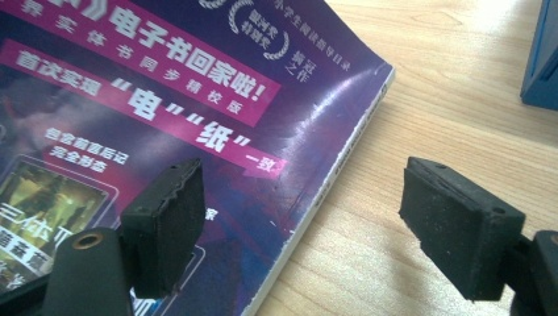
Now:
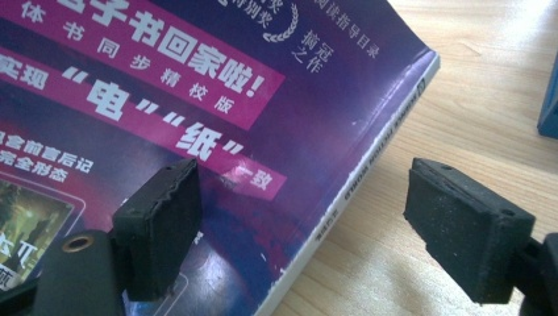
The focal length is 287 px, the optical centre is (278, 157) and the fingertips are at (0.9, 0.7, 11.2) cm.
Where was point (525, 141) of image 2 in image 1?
[509, 110]
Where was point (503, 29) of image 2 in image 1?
out of view
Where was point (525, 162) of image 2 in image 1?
[510, 131]
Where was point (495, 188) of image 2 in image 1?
[480, 160]
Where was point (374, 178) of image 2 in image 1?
[359, 152]
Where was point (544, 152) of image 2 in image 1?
[527, 120]
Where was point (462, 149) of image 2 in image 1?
[447, 119]
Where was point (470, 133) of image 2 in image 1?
[454, 103]
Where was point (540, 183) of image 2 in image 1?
[524, 152]
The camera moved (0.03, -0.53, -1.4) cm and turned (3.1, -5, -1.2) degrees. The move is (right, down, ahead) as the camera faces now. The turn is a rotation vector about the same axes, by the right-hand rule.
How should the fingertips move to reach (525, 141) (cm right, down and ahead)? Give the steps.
Same point in image 1: (509, 110)
Lens distortion: small
Without the rotation = (509, 110) rotated by (-3.1, 5, 1.2) degrees = (552, 128)
Parallax in x = 552 − 525 = 27 px
Pixels from centre = 552 − 278 = 274 px
Depth = (focal length × move right − pixels from centre × move ahead) ÷ parallax = (287 × 0.03 − 274 × (-1.4)) ÷ 27 = (8.61 − (-383.6)) ÷ 27 = 392.21 ÷ 27 = 14.5 cm
Right of the camera = (x − centre x) × depth ÷ focal length = (525 − 278) × 14.5 ÷ 287 = 12.5 cm
Down from the camera = (y − centre y) × depth ÷ focal length = (141 − 157) × 14.5 ÷ 287 = -0.8 cm
From the fingertips = (right, down, depth) − fingertips = (12.5, -0.8, 14.5) − (0.9, 0.7, 11.2) = (11.6, -1.5, 3.3) cm
Would the fingertips close on that exact spot? no
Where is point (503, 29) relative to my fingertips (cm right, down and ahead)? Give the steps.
Same point in image 1: out of view, so can't triangulate
Depth by eye ≈ 20.0 cm
Right of the camera = (x − centre x) × depth ÷ focal length = (503 − 278) × 20.0 ÷ 287 = 15.7 cm
Down from the camera = (y − centre y) × depth ÷ focal length = (29 − 157) × 20.0 ÷ 287 = -8.9 cm
From the fingertips = (right, down, depth) − fingertips = (15.7, -8.9, 20.0) − (0.9, 0.7, 11.2) = (14.8, -9.6, 8.8) cm
Would the fingertips close on that exact spot? no
